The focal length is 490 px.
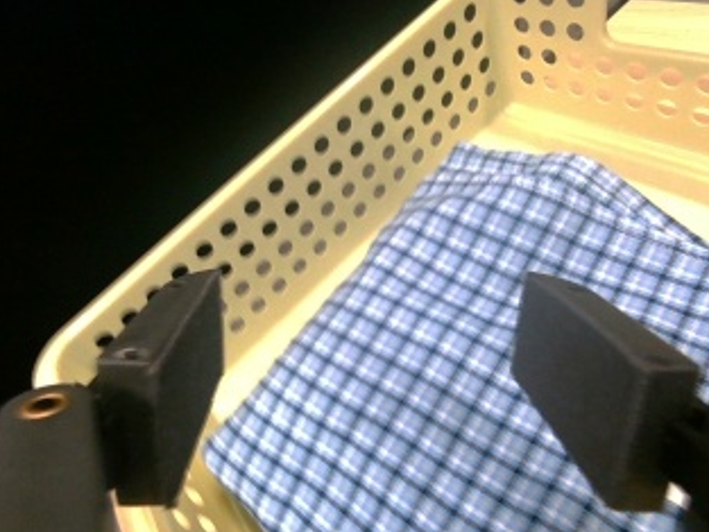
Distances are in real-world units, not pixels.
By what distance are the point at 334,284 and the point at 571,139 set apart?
0.492 feet

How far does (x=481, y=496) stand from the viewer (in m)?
0.16

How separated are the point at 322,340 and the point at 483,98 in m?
0.18

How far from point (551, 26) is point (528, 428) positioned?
0.637ft

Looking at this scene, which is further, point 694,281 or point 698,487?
point 694,281

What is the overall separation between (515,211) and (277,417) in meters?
0.12

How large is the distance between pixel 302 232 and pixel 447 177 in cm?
7.6

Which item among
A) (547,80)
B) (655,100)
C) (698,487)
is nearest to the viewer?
(698,487)

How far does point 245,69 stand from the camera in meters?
0.36

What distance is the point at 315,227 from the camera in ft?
0.84

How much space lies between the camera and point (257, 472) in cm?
19.0

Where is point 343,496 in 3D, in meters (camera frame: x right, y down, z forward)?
(-0.004, 0.083, 0.177)

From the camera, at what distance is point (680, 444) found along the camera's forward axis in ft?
0.22

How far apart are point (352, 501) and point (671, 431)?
0.426ft

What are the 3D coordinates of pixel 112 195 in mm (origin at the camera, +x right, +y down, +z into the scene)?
(-177, -51, 348)

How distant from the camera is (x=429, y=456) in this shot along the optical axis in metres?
0.17

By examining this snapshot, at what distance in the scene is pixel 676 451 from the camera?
0.224 feet

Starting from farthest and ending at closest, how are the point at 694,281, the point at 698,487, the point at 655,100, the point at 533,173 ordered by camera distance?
the point at 655,100
the point at 533,173
the point at 694,281
the point at 698,487

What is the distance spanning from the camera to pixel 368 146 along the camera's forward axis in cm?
25.4

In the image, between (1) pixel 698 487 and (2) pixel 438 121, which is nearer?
(1) pixel 698 487

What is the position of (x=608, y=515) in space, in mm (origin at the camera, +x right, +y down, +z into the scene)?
(74, 73, 150)

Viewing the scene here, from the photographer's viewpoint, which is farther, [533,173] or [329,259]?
[329,259]

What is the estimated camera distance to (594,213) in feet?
0.63
